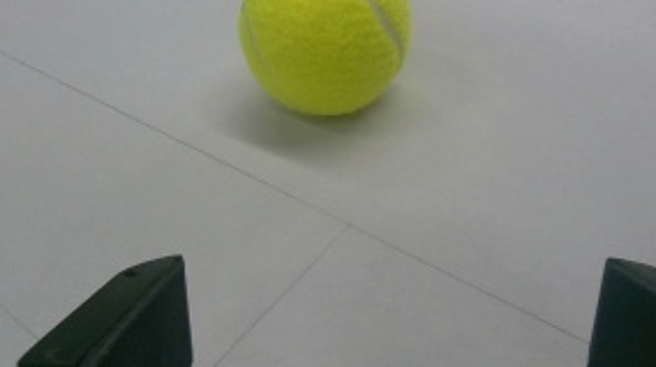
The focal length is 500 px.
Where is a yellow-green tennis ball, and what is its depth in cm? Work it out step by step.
Position in the image: (322, 28)
Opposite edges: (243, 48), (407, 48)
Size in pixels = 407 - 243 = 164 px
True size ≈ 6.2 cm
Distance from the camera = focal length × true size / size in pixels = 500 × 6.2 / 164 = 18.9 cm
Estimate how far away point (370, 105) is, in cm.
22.5
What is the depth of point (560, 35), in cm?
25.7
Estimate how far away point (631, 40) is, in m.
0.251
